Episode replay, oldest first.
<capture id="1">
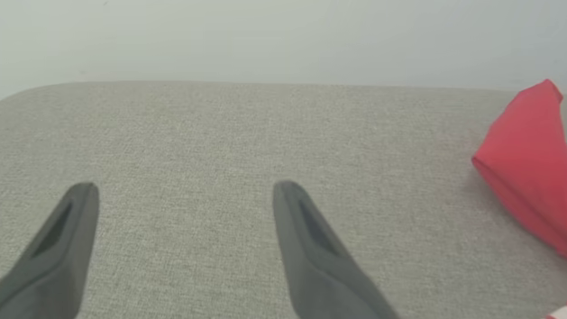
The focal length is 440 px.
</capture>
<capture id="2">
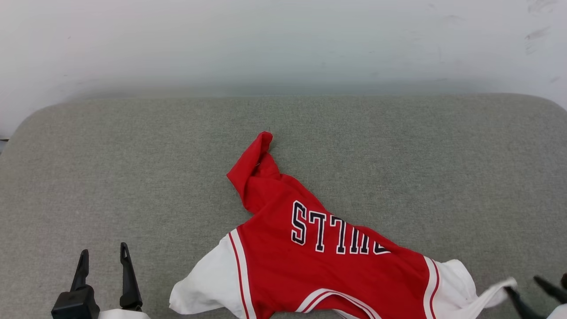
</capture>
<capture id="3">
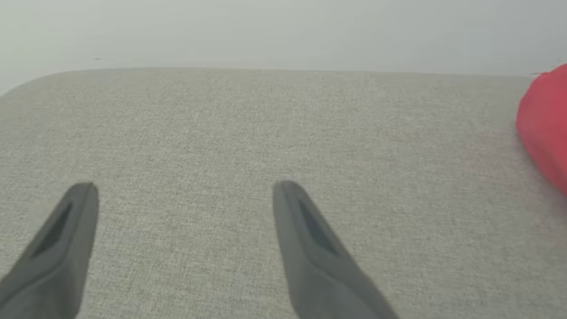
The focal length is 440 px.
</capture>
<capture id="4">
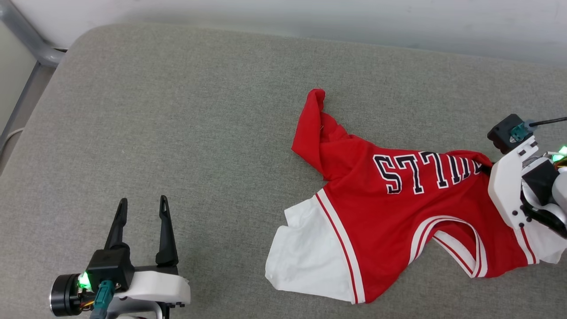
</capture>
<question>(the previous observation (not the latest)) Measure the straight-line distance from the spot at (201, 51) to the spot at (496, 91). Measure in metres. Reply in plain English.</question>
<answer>A straight line from the spot at (201, 51) to the spot at (496, 91) would be 0.409 metres long.</answer>
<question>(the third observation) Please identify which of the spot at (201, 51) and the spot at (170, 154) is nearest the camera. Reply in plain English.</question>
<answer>When the spot at (201, 51) and the spot at (170, 154) are compared by distance to the camera, the closer is the spot at (170, 154).</answer>
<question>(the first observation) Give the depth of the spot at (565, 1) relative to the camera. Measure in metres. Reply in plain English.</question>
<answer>The distance between the camera and the spot at (565, 1) comes out to 0.603 metres.</answer>
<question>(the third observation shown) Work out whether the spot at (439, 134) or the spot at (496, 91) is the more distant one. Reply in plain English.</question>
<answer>Comparing the spot at (439, 134) with the spot at (496, 91), the object at greater depth is the spot at (496, 91).</answer>
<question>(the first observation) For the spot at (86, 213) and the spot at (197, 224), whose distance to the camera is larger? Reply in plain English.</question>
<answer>From the camera's viewpoint, the farther of the spot at (86, 213) and the spot at (197, 224) is the spot at (197, 224).</answer>
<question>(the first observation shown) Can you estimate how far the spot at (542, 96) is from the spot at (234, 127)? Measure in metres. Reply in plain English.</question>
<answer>The straight-line distance between the spot at (234, 127) and the spot at (542, 96) is 0.217 metres.</answer>
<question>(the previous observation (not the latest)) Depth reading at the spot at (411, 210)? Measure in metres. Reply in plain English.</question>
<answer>Seen from the camera, the spot at (411, 210) lies at a depth of 0.267 metres.</answer>
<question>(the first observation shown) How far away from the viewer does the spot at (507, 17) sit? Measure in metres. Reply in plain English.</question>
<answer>Measured from the camera, the spot at (507, 17) is 0.617 metres away.</answer>
